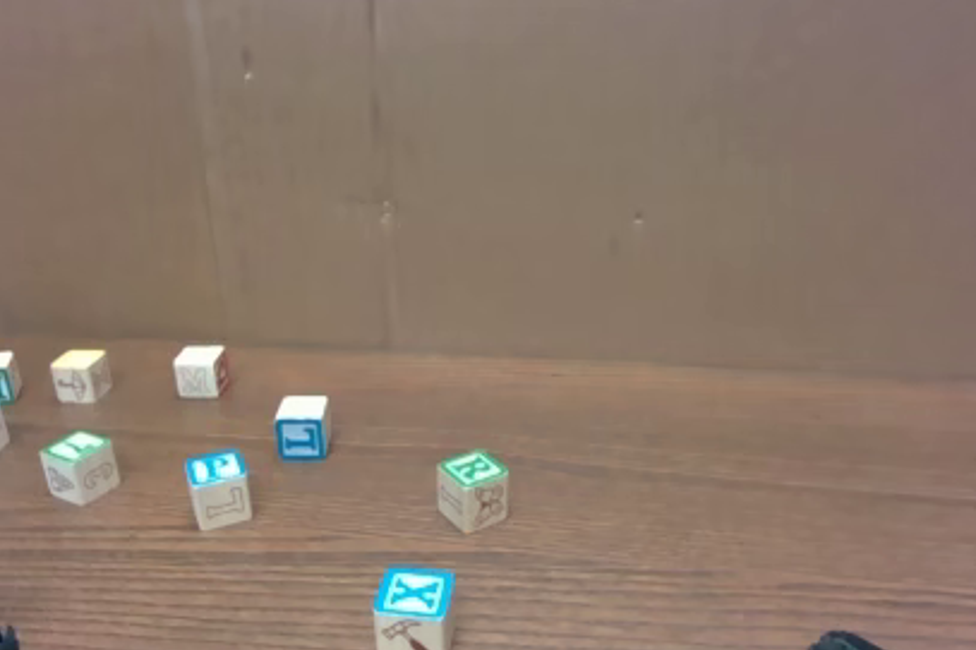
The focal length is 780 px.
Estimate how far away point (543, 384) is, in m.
0.58
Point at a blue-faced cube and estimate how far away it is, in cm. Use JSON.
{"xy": [413, 603], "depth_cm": 32.5}
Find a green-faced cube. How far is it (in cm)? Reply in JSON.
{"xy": [471, 473], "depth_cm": 41.7}
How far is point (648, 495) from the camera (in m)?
0.45
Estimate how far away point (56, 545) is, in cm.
42.1
